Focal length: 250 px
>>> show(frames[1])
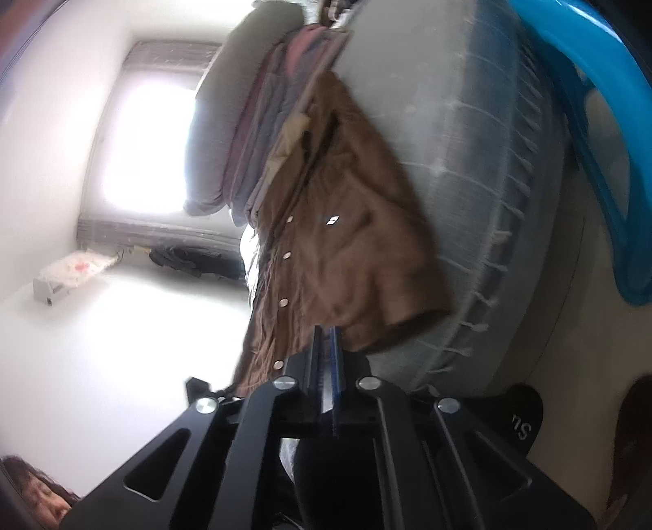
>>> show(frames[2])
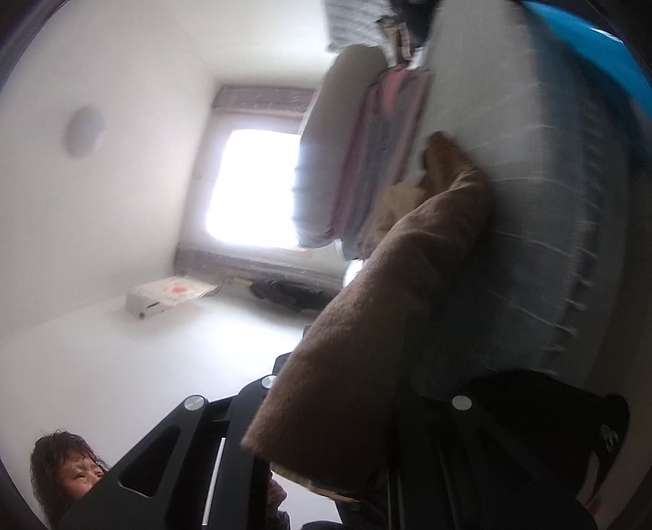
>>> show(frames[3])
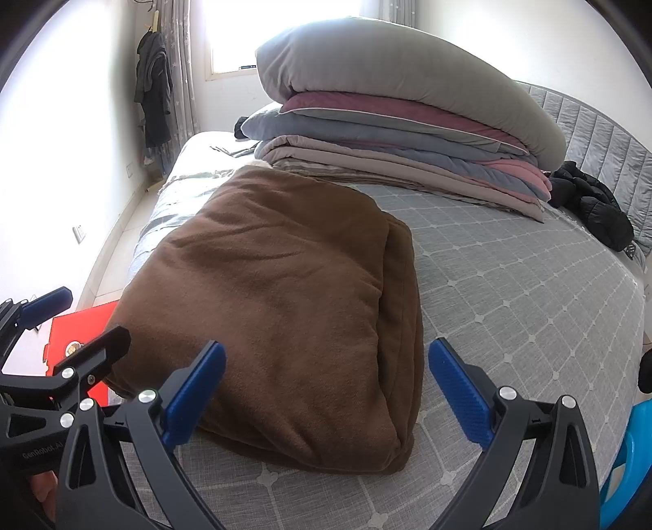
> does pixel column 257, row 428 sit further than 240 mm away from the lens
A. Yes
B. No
B
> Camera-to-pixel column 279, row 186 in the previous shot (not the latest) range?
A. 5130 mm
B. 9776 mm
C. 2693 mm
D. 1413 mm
C
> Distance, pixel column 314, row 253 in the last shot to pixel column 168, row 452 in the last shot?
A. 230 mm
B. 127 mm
A
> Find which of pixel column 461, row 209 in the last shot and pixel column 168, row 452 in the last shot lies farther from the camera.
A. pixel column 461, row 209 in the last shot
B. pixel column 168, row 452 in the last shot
A
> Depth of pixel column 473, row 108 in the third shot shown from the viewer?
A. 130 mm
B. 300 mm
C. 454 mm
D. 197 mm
C
